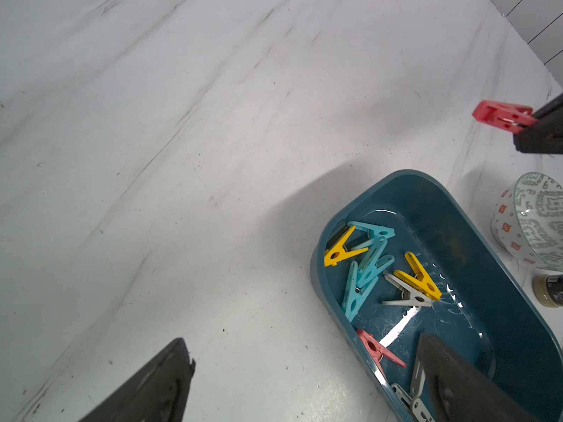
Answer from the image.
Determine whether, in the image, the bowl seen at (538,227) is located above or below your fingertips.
Above.
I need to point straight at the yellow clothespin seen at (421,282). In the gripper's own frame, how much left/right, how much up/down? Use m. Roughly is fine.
0.14 right, 0.09 down
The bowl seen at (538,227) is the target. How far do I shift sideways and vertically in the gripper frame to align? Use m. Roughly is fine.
0.34 right, 0.08 down
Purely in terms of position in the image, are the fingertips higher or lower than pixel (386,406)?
Higher.
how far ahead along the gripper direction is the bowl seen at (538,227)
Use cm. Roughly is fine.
22
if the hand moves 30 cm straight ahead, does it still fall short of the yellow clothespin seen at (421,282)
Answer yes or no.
No.
